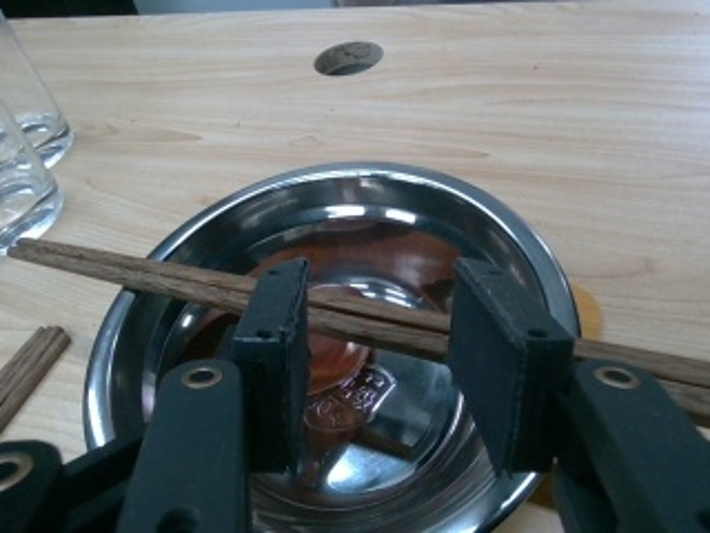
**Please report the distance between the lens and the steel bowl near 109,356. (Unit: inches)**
It's 5.4 in away.

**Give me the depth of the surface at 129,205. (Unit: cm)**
26.9 cm from the camera.

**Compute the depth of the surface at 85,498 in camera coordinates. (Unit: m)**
Approximately 0.060 m.

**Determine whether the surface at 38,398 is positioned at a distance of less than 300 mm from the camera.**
Yes

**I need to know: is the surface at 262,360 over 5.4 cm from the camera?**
Yes

